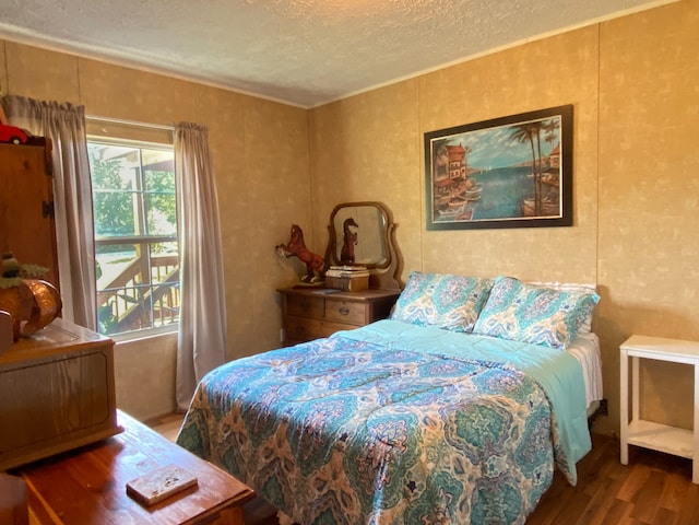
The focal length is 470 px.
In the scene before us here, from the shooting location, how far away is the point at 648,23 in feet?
8.30

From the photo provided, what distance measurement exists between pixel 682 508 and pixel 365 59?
302cm

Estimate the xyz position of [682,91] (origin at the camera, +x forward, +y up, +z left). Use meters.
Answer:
(2.46, 0.90, -1.76)

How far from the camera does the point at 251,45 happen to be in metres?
2.87

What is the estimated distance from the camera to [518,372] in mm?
2064

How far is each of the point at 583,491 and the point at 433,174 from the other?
220cm

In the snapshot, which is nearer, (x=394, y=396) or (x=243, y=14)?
(x=394, y=396)

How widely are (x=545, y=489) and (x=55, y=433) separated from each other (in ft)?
5.94

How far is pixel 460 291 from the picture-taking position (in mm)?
3012

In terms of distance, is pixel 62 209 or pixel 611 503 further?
pixel 62 209

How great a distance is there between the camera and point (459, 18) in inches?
101

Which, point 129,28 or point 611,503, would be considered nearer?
point 611,503

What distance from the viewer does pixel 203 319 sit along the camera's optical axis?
11.2ft

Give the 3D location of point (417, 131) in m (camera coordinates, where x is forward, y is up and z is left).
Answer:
(3.55, 0.99, -0.52)

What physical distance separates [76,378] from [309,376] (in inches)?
46.2

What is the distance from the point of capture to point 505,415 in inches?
70.4

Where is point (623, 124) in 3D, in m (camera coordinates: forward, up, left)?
(2.65, 0.79, -1.56)

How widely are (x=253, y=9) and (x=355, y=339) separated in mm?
1873

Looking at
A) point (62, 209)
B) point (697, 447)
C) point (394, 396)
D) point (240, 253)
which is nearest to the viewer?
point (394, 396)

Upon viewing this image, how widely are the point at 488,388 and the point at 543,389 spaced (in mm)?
315

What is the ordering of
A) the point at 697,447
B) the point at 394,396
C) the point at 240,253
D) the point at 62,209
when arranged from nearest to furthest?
the point at 394,396, the point at 697,447, the point at 62,209, the point at 240,253

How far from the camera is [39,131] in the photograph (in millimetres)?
2711

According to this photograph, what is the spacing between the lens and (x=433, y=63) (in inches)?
130
